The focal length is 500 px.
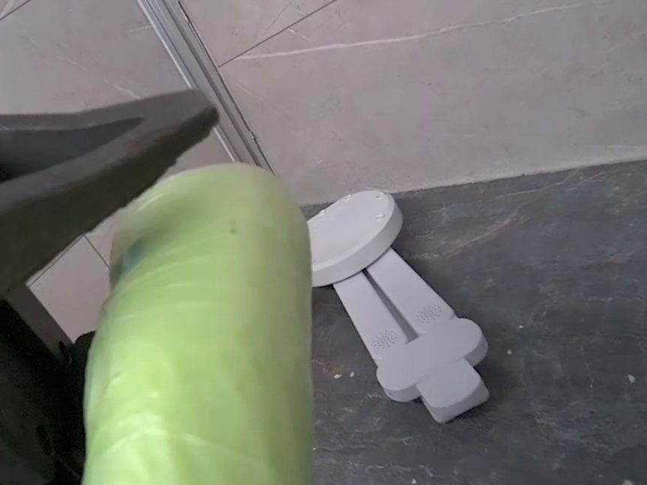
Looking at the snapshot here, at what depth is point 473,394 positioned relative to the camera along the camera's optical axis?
353 mm

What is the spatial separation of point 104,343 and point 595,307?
1.246 feet

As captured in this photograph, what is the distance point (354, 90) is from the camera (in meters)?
0.656

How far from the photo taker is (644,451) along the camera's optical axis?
0.309 m

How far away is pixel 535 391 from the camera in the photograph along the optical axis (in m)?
0.363

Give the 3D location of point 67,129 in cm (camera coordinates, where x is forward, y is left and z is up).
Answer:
(10.3, 5.7, 2.3)

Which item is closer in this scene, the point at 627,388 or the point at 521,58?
the point at 627,388

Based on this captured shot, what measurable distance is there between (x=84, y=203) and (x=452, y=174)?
59.4 centimetres

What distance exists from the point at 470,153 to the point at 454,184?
1.72 inches

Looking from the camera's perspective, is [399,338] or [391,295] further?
[391,295]

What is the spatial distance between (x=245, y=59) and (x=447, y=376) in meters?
0.519

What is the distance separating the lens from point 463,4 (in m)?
0.534

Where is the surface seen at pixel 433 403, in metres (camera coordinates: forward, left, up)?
(0.355, -0.068, -0.101)

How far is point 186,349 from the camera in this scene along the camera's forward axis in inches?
3.29

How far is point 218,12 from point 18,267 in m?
0.679

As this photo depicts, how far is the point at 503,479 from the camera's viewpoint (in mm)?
325

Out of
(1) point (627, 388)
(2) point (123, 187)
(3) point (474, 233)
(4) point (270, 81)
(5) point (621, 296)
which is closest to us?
(2) point (123, 187)

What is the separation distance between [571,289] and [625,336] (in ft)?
0.185

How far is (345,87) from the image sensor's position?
0.660 meters

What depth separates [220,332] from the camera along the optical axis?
0.087m

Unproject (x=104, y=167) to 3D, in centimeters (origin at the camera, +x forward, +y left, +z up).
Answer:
(9.4, 4.4, 1.4)

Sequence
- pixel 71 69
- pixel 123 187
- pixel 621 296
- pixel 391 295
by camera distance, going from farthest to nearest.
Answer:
pixel 71 69, pixel 391 295, pixel 621 296, pixel 123 187

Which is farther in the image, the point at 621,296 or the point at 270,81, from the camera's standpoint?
the point at 270,81
